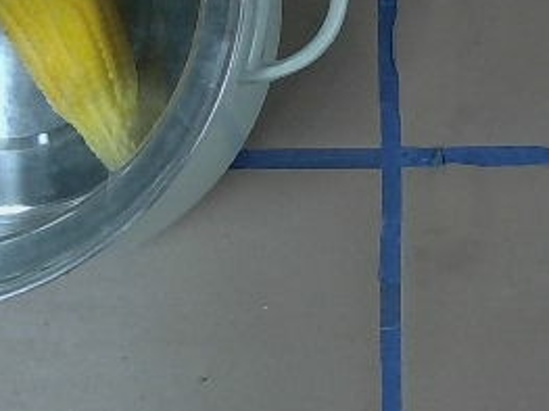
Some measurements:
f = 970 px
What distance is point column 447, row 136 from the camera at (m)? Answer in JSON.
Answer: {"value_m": 0.470}
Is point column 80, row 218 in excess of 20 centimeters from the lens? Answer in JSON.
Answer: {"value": true}
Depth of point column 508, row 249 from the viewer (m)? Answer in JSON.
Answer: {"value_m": 0.472}
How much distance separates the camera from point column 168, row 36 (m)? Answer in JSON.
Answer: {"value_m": 0.419}
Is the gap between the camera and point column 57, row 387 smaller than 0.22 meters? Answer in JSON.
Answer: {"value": false}
